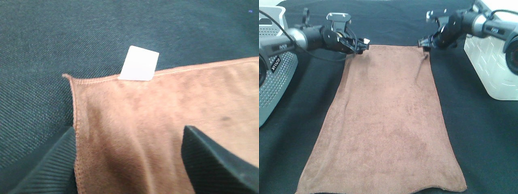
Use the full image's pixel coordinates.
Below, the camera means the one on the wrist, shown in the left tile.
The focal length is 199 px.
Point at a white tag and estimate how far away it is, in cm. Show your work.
Location: (139, 63)
Edge pixels: (124, 61), (154, 70)
Size in pixels = sqrt((154 - 124)^2 + (70 - 61)^2) = 31 px
True size ≈ 3.2 cm
Depth = focal length * true size / size in pixels = 199 * 3.2 / 31 = 20.5 cm
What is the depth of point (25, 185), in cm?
6.4
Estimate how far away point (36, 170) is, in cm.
7.3
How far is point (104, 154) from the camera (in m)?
0.151
